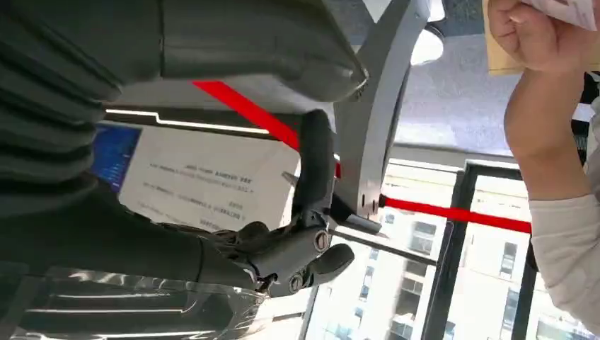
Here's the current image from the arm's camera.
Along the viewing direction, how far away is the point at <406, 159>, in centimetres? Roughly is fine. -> The camera is 319 centimetres from the point at <406, 159>.
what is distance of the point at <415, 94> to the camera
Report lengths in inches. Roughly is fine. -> Roughly 83 inches.
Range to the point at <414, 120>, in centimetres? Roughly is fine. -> It's about 255 centimetres away.
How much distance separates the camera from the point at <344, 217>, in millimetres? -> That's 980 millimetres.
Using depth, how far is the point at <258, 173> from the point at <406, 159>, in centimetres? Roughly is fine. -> Approximately 154 centimetres.
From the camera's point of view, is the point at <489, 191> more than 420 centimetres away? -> Nope
